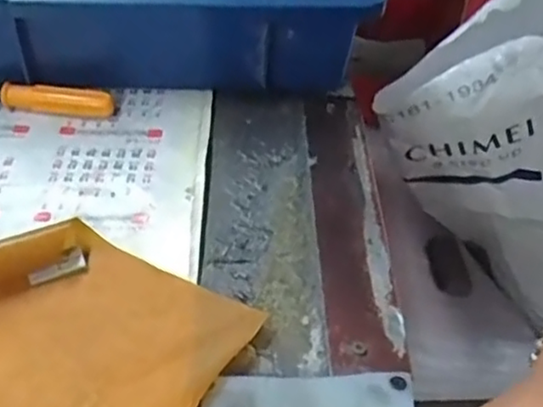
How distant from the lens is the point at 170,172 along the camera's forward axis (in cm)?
39.2

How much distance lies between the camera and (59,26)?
405 millimetres

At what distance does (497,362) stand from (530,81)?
0.475 m

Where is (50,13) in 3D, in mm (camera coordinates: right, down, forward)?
(-128, -110, 393)

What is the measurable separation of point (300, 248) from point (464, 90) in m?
0.437

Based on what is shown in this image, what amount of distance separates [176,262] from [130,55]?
15.6cm

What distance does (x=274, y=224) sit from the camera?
0.373 meters

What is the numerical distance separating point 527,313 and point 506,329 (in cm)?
4.1

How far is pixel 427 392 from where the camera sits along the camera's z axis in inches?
36.38

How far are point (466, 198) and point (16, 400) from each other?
67.9 centimetres

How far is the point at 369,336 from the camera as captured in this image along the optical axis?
0.323 metres

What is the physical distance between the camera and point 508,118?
29.43 inches

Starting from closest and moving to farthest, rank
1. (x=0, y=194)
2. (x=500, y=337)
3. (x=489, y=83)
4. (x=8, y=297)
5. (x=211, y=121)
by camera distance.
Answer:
(x=8, y=297) < (x=0, y=194) < (x=211, y=121) < (x=489, y=83) < (x=500, y=337)

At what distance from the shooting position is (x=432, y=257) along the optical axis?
1.111 meters

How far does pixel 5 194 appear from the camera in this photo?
1.235 ft

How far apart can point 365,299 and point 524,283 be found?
30.39 inches

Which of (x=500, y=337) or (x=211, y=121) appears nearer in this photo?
(x=211, y=121)

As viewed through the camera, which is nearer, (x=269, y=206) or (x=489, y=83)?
(x=269, y=206)

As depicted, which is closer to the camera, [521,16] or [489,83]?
[489,83]

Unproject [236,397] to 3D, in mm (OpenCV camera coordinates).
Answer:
(-15, 84, 290)

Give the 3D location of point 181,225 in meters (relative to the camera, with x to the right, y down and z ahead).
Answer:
(-0.049, 0.012, 0.365)

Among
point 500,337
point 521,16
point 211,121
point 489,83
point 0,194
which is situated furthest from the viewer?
point 500,337

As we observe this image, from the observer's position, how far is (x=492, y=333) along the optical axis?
1061 mm
